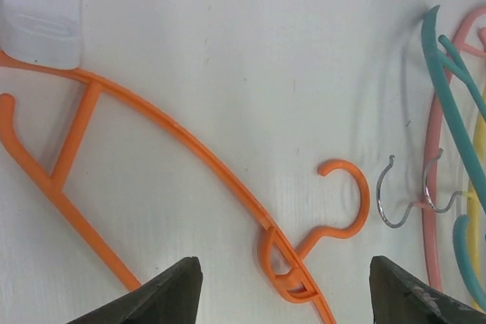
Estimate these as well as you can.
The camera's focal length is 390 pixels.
(1) The small metal hook at pixel <428, 166> - right of the hand or not? Write 1 for yes and 0 for no.
Solution: 1
(2) Estimate how much forward motion is left before the fingertips draw even with the small metal hook at pixel <428, 166>. Report lengths in cm. A rough figure will do. Just the number.
Solution: 18
